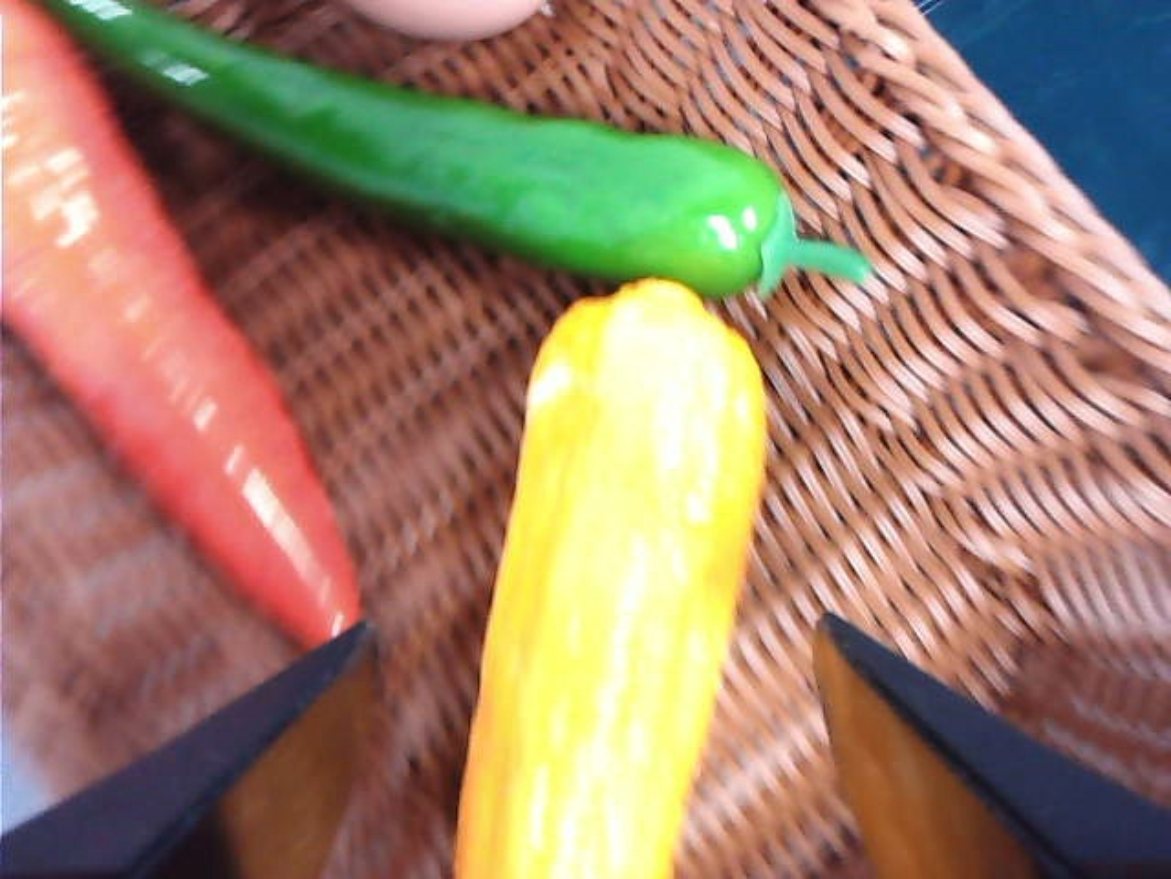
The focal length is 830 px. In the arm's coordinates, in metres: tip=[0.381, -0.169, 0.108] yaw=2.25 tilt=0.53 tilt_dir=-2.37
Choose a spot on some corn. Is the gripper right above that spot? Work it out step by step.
Corn: at (623, 586)
Going straight down, the gripper lands at: (612, 632)
Offset right in the picture ~ 0.002 m
Offset up in the picture ~ 0.007 m
Picture right, in the arm's axes = (cos(yaw), sin(yaw)) = (cos(2.25), sin(2.25)) = (-0.628, 0.778)
Picture up, in the arm's axes = (-sin(yaw), cos(yaw)) = (-0.778, -0.628)
Move = offset right * picture right + offset up * picture up = 0.002 * (-0.628, 0.778) + 0.007 * (-0.778, -0.628) = (-0.007, -0.003) m
Goal = tip + move = (0.381, -0.169) + (-0.007, -0.003) = (0.374, -0.172) m
Length of the move = sqrt((-0.007)**2 + (-0.003)**2) = 0.008 m
Lined up (within 0.02 m)? 0.008 < 0.02, so yes
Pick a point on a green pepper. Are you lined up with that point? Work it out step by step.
Green pepper: at (513, 173)
Going straight down, the gripper lands at: (612, 632)
Offset right in the picture ~ -0.021 m
Offset up in the picture ~ 0.094 m
Picture right, in the arm's axes = (cos(yaw), sin(yaw)) = (cos(2.25), sin(2.25)) = (-0.628, 0.778)
Picture up, in the arm's axes = (-sin(yaw), cos(yaw)) = (-0.778, -0.628)
Move = offset right * picture right + offset up * picture up = -0.021 * (-0.628, 0.778) + 0.094 * (-0.778, -0.628) = (-0.060, -0.075) m
Goal = tip + move = (0.381, -0.169) + (-0.060, -0.075) = (0.321, -0.244) m
Length of the move = sqrt((-0.060)**2 + (-0.075)**2) = 0.096 m
Lined up (within 0.02 m)? 0.096 >= 0.02, so no
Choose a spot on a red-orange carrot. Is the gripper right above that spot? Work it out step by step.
Red-orange carrot: at (165, 368)
Going straight down, the gripper lands at: (612, 632)
Offset right in the picture ~ -0.087 m
Offset up in the picture ~ 0.051 m
Picture right, in the arm's axes = (cos(yaw), sin(yaw)) = (cos(2.25), sin(2.25)) = (-0.628, 0.778)
Picture up, in the arm's axes = (-sin(yaw), cos(yaw)) = (-0.778, -0.628)
Move = offset right * picture right + offset up * picture up = -0.087 * (-0.628, 0.778) + 0.051 * (-0.778, -0.628) = (0.015, -0.100) m
Goal = tip + move = (0.381, -0.169) + (0.015, -0.100) = (0.396, -0.269) m
Length of the move = sqrt(0.015**2 + (-0.100)**2) = 0.101 m
Lined up (within 0.02 m)? 0.101 >= 0.02, so no
